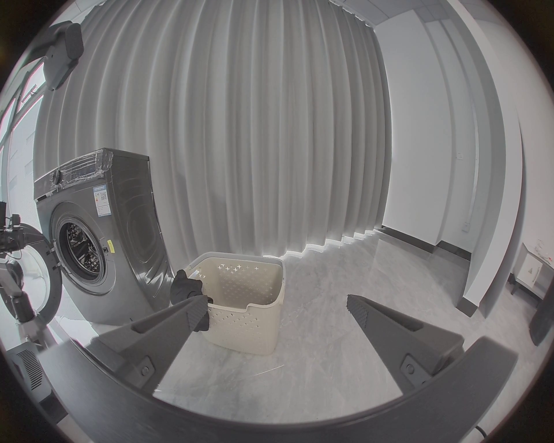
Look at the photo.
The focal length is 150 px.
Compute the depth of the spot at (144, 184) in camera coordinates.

605 millimetres

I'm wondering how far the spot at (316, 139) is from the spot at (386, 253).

1200 millimetres

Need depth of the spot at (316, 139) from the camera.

1043 millimetres

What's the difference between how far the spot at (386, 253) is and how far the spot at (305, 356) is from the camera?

738 millimetres

